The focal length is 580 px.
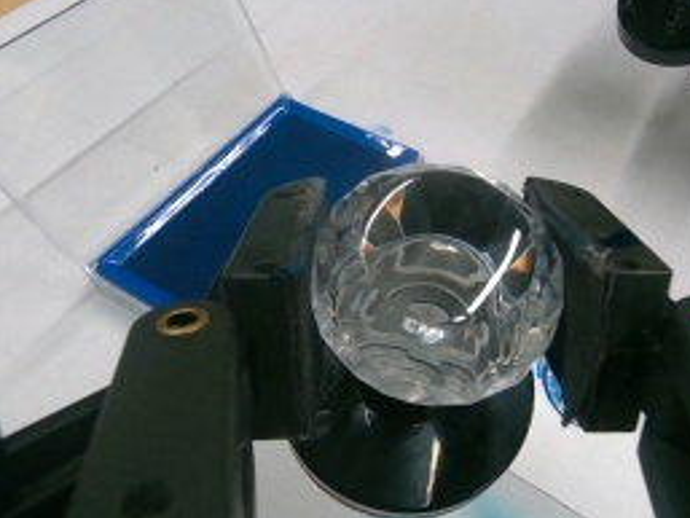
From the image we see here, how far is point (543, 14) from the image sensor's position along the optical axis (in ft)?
1.26

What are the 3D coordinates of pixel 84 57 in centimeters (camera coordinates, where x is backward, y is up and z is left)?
(-24.6, 8.2, 10.5)

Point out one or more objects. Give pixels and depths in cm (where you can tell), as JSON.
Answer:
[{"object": "clear faceted knob", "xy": [436, 277]}, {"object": "round black cap", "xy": [680, 6], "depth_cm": 25.2}]

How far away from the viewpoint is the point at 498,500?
0.20m

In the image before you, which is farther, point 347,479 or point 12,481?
point 347,479

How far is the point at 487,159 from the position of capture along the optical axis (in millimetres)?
303

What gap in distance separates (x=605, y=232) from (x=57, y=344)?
0.23m

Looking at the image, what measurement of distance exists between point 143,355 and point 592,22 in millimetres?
397

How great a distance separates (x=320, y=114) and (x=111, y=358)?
0.15 m

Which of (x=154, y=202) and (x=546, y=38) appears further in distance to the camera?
(x=546, y=38)

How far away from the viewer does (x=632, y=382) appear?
84 millimetres

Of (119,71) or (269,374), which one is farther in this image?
(119,71)

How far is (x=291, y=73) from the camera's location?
1.162 feet

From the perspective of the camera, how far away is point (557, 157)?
0.30 metres

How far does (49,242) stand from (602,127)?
0.29m

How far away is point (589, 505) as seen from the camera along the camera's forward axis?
7.76 inches

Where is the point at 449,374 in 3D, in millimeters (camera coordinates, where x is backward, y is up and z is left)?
(-92, -18, -17)

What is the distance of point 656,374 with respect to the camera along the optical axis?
0.261 feet
